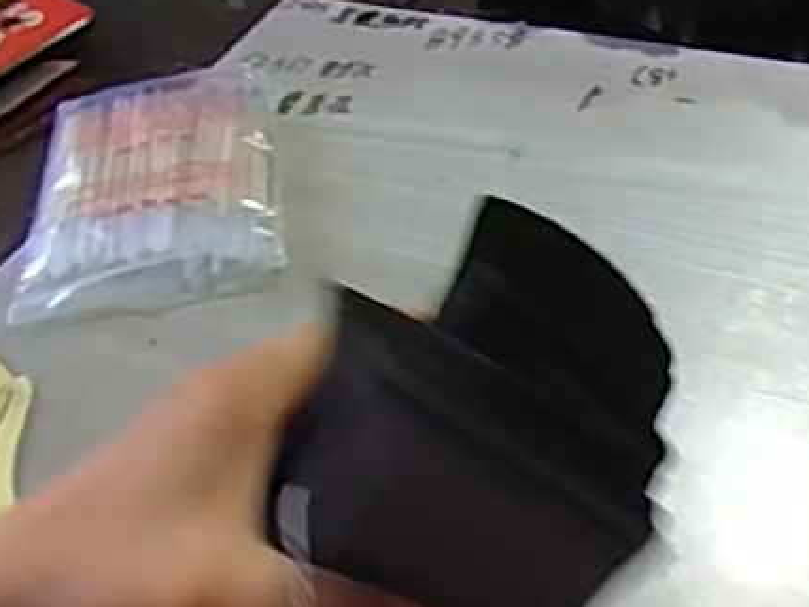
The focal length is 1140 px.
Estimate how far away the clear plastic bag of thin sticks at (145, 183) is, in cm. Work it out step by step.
Endpoints: (19, 255), (286, 255)
True size ≈ 13.7 cm
Size in the image = 286 − 19 = 267 px
Depth = focal length × true size / size in the image = 1140 × 13.7 / 267 = 58.5 cm
